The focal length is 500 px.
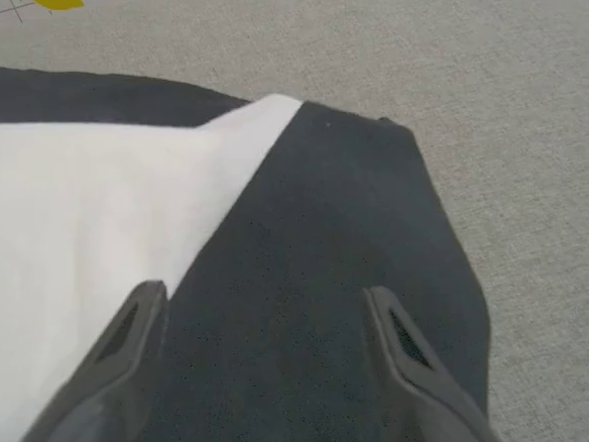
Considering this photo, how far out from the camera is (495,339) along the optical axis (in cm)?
18.5

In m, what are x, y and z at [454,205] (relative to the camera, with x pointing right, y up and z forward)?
(0.069, 0.006, 0.224)

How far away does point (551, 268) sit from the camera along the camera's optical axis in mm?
205

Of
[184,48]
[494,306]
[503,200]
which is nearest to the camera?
[494,306]

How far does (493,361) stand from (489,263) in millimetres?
42

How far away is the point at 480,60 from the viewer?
0.966 ft

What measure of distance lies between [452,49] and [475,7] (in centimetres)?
5.4

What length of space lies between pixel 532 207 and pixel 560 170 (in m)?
0.029

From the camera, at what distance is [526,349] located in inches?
7.20

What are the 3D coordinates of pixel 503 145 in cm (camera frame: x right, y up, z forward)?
(9.8, 3.5, 24.8)

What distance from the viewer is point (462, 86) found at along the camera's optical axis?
27.8 centimetres

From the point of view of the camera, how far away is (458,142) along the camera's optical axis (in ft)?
0.818

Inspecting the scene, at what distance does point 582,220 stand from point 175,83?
0.664 feet

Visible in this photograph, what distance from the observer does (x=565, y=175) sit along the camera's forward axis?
23.7cm

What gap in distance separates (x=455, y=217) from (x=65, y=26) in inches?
11.17

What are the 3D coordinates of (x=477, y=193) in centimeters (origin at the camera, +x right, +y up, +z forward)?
(8.0, 1.2, 22.9)

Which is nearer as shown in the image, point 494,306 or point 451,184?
point 494,306

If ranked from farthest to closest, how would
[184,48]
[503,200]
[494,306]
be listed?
1. [184,48]
2. [503,200]
3. [494,306]

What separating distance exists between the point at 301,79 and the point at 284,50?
0.099 feet

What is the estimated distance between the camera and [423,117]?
261mm

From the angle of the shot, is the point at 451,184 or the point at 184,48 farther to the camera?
the point at 184,48

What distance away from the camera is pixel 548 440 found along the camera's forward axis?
16.4 centimetres
